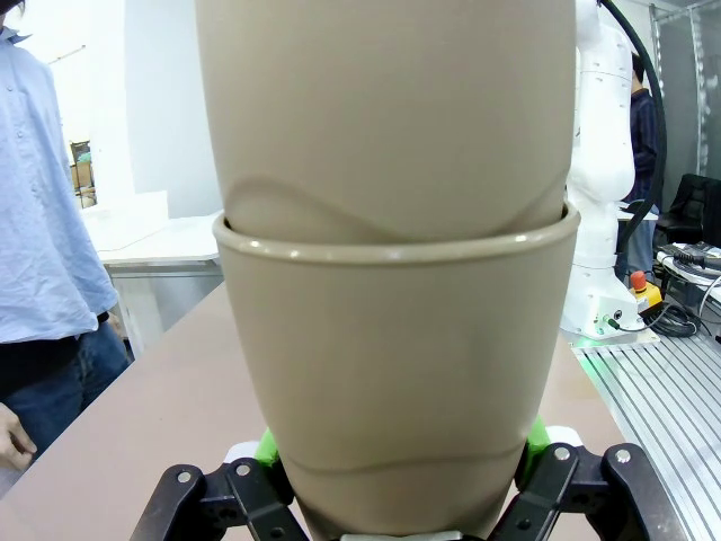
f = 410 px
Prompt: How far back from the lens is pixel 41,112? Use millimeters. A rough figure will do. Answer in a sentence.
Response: Along the camera's viewing axis, pixel 41,112 is 506 millimeters out.

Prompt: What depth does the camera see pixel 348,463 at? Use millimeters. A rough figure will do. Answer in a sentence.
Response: The depth of pixel 348,463 is 77 millimeters.

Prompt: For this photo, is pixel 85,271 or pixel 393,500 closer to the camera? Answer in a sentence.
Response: Of pixel 85,271 and pixel 393,500, the shallower in depth is pixel 393,500.

